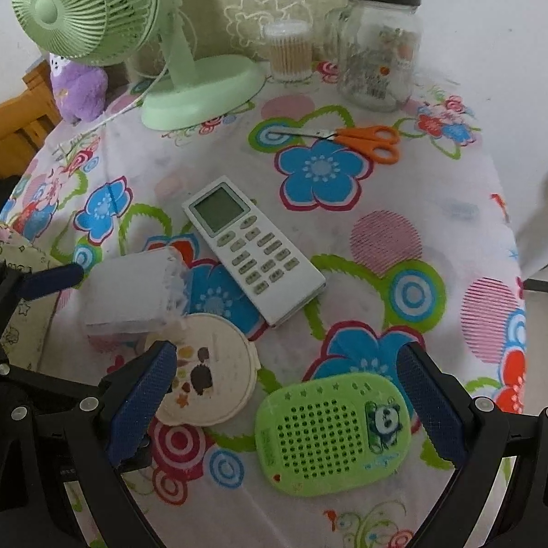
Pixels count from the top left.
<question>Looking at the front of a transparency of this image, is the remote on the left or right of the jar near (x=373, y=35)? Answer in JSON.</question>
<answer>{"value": "left"}</answer>
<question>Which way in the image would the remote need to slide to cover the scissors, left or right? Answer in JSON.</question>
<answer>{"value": "right"}</answer>
